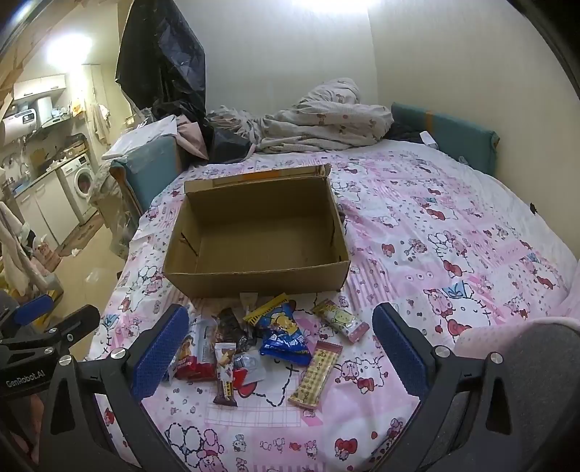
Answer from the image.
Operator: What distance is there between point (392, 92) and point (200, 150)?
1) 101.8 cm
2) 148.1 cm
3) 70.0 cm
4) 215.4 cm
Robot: 2
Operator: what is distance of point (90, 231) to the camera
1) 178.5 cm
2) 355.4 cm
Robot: 1
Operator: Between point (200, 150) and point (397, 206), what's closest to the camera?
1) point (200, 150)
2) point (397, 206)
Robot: 2
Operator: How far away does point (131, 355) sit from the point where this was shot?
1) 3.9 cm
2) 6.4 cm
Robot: 2
